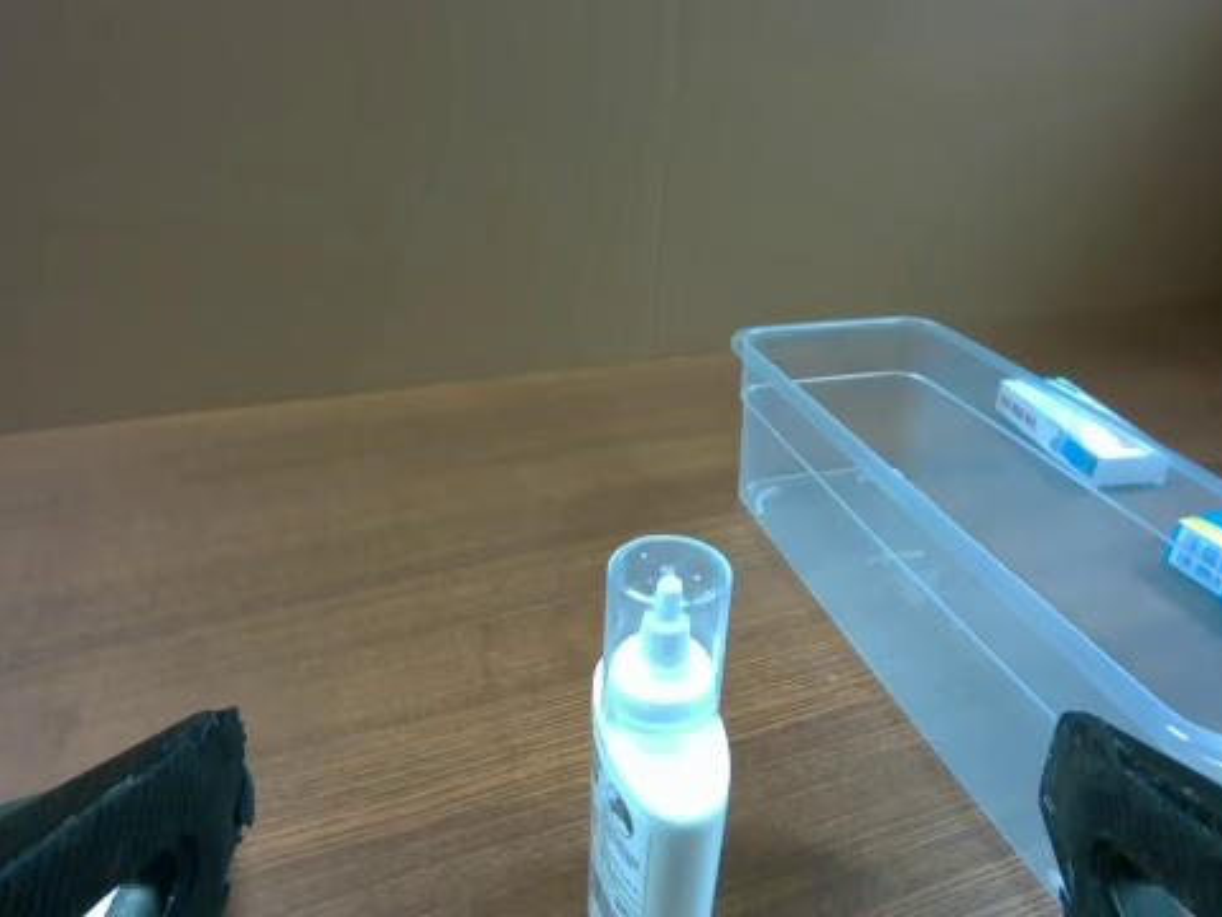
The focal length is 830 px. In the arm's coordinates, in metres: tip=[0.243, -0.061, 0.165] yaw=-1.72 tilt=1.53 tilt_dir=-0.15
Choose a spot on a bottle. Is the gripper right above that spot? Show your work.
Bottle: pixel (668, 839)
Where the gripper would land: below the image
Gap right in the image: about 0.007 m
Gap up in the image: about 0.055 m
Image right, in the arm's axes = (cos(yaw), sin(yaw)) = (cos(-1.72), sin(-1.72)) = (-0.149, -0.989)
Image up, in the arm's axes = (-sin(yaw), cos(yaw)) = (0.989, -0.149)
Move = gap right * image right + gap up * image up = 0.007 * (-0.149, -0.989) + 0.055 * (0.989, -0.149) = (0.053, -0.015) m
Target = tip + move = (0.243, -0.061) + (0.053, -0.015) = (0.296, -0.076) m
Distance to move = sqrt(0.053^2 + (-0.015)^2) = 0.055 m
Lined up (within 0.02 m)? 0.055 >= 0.02, so no
